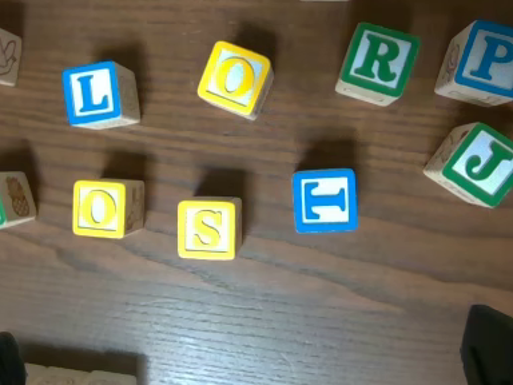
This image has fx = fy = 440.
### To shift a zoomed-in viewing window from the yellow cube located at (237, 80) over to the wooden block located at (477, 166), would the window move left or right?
right

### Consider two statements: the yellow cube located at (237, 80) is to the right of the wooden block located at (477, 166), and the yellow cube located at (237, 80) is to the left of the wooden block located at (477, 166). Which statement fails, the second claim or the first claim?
the first claim

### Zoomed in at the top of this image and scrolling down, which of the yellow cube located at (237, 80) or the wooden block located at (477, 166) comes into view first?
the yellow cube

